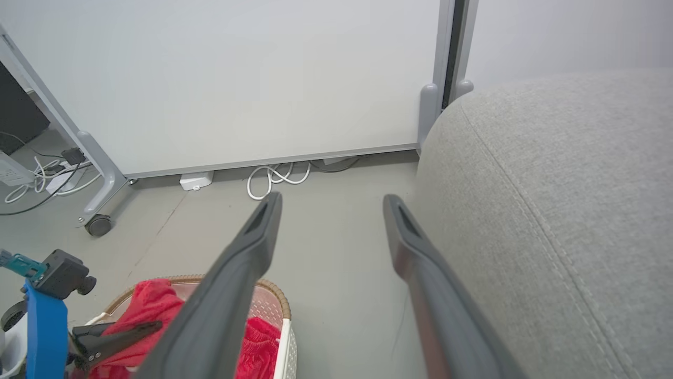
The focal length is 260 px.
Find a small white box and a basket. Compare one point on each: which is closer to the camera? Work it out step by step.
Small white box: pixel (195, 180), depth ≈ 80.8 cm
Basket: pixel (269, 306), depth ≈ 38.8 cm
Comparison: 38.8 < 80.8
Closer: basket
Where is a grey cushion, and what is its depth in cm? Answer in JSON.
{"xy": [543, 201], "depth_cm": 17.8}
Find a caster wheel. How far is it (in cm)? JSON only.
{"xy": [99, 225], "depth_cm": 70.1}
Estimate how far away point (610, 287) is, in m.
0.128
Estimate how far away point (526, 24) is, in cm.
50.5
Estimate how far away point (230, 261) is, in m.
0.072
